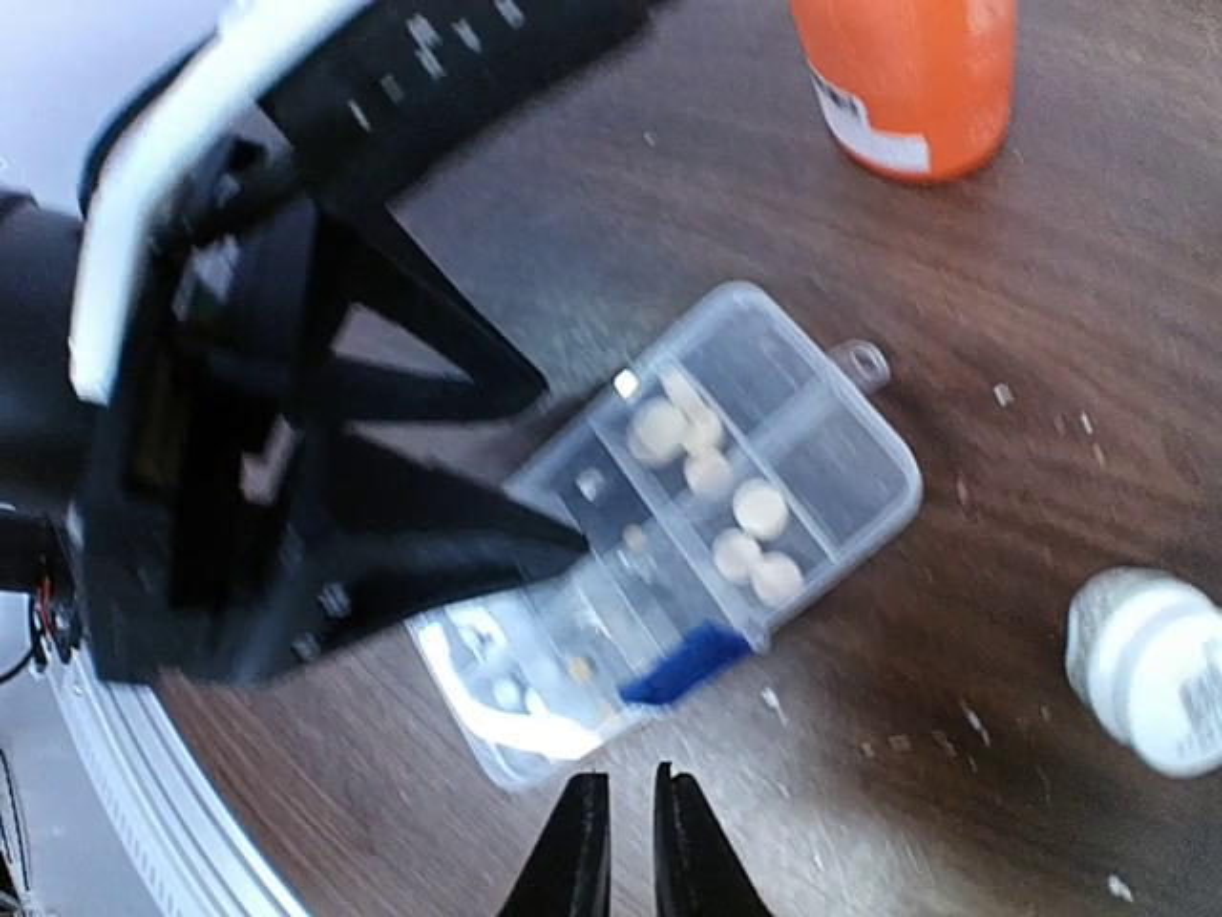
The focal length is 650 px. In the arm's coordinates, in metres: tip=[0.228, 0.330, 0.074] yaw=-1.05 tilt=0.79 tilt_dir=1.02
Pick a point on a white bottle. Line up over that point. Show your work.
White bottle: at (1142, 654)
Spot straight below the gripper: (740, 734)
Offset right in the picture ≈ 0.080 m
Offset up in the picture ≈ 0.017 m
Picture right, in the arm's axes = (cos(yaw), sin(yaw)) = (cos(-1.05), sin(-1.05)) = (0.498, -0.867)
Picture up, in the arm's axes = (-sin(yaw), cos(yaw)) = (0.867, 0.498)
Move = offset right × picture right + offset up × picture up = 0.080 × (0.498, -0.867) + 0.017 × (0.867, 0.498) = (0.055, -0.061) m
New position = tip + move = (0.228, 0.330) + (0.055, -0.061) = (0.283, 0.269) m
Distance to move = √(0.055² + (-0.061)²) = 0.082 m
Already lined up (within 0.02 m)? 0.082 ≥ 0.02, so no
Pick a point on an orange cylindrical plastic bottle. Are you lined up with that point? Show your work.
Orange cylindrical plastic bottle: at (913, 75)
Spot straight below the gripper: (740, 734)
Offset right in the picture ≈ 0.062 m
Offset up in the picture ≈ 0.134 m
Picture right, in the arm's axes = (cos(yaw), sin(yaw)) = (cos(-1.05), sin(-1.05)) = (0.498, -0.867)
Picture up, in the arm's axes = (-sin(yaw), cos(yaw)) = (0.867, 0.498)
Move = offset right × picture right + offset up × picture up = 0.062 × (0.498, -0.867) + 0.134 × (0.867, 0.498) = (0.147, 0.013) m
New position = tip + move = (0.228, 0.330) + (0.147, 0.013) = (0.375, 0.343) m
Distance to move = √(0.147² + 0.013²) = 0.148 m
Lined up (within 0.02 m)? 0.148 ≥ 0.02, so no
